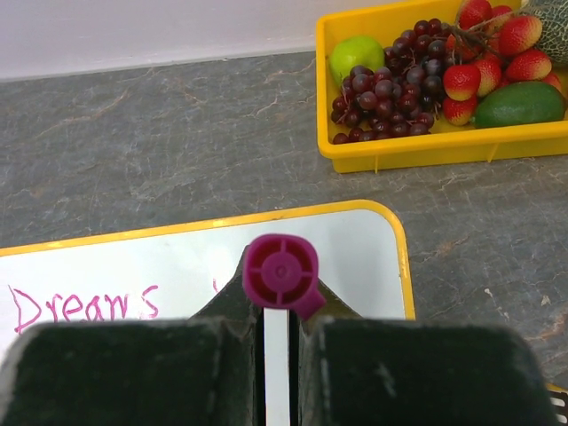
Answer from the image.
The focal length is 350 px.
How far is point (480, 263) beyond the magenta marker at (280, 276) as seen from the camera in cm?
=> ~27.2cm
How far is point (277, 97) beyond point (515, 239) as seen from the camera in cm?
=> ~17.0cm
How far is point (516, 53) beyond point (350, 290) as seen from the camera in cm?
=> ~16.7cm
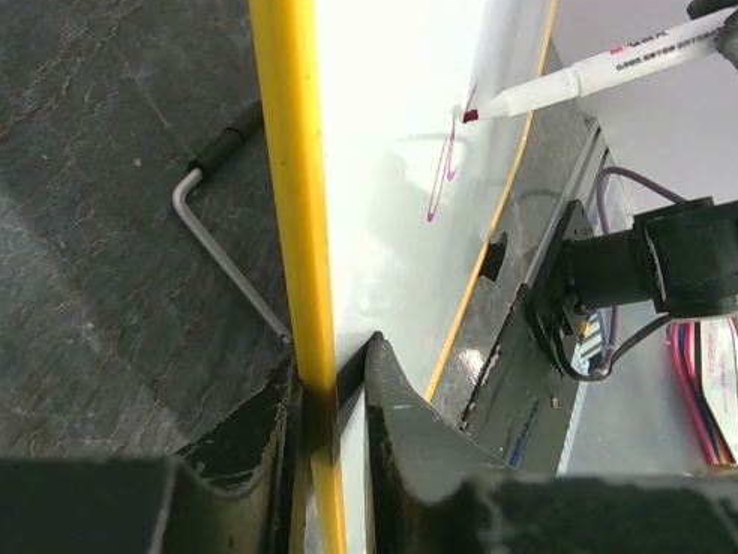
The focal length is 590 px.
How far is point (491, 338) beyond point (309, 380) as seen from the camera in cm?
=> ~29.7cm
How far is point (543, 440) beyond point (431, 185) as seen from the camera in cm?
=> ~27.5cm
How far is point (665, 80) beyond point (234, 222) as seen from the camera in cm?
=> ~44.3cm
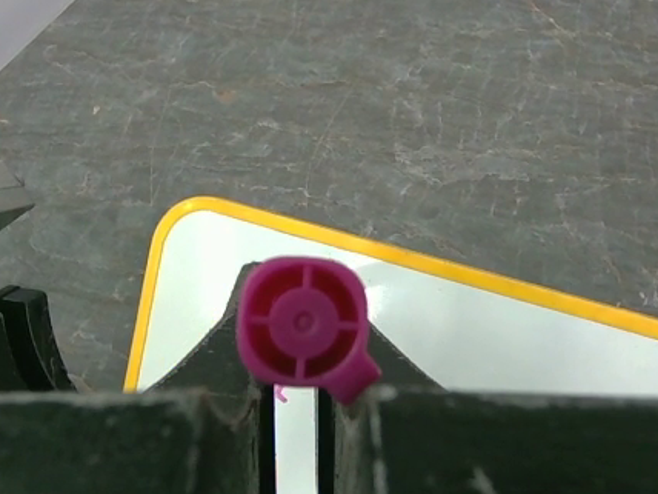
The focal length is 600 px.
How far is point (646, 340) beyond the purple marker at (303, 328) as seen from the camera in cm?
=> ~11.5cm
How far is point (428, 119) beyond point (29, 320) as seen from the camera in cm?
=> ~20.7cm
